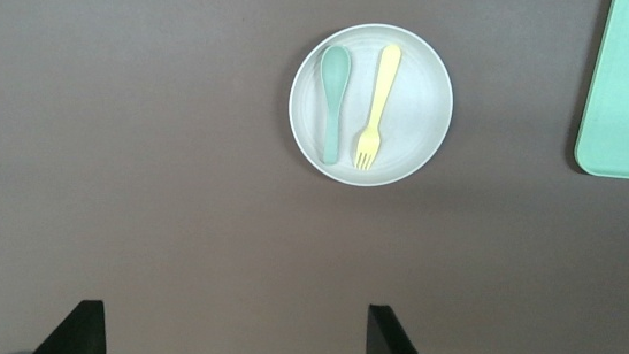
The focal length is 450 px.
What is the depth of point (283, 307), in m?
0.64
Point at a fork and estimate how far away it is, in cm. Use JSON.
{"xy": [369, 141], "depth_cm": 57.0}
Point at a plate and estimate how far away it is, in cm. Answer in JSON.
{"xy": [415, 121], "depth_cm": 56.9}
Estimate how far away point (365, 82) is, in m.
0.56
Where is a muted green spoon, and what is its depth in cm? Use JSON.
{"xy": [336, 58], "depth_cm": 54.6}
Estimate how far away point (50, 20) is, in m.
0.56
